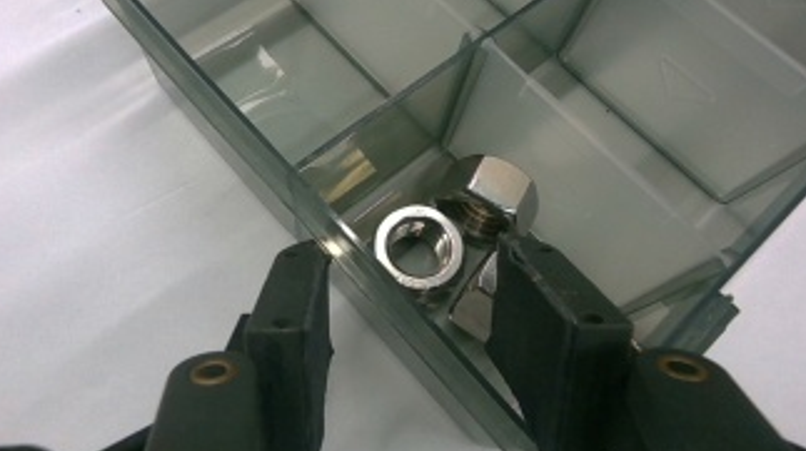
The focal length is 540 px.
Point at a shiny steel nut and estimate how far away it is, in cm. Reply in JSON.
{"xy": [487, 193], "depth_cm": 10.7}
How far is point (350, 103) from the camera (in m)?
0.148
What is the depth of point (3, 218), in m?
0.130
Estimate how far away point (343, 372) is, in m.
0.124
